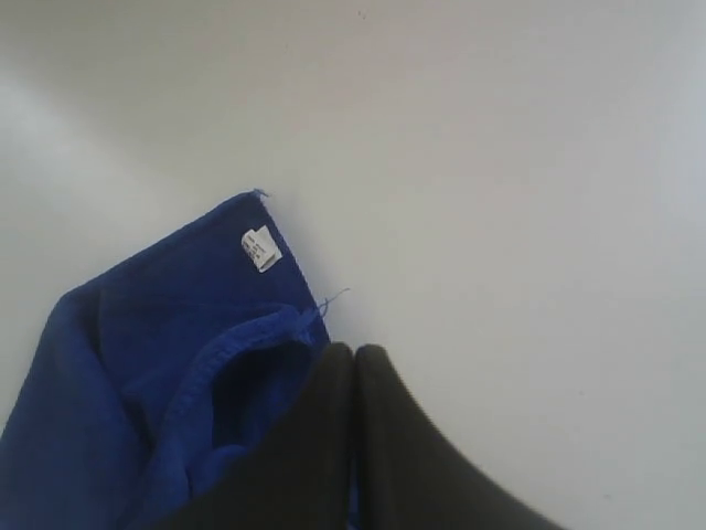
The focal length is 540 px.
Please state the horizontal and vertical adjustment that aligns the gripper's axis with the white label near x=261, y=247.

52 millimeters left, 47 millimeters down

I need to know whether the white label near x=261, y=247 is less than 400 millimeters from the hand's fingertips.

yep

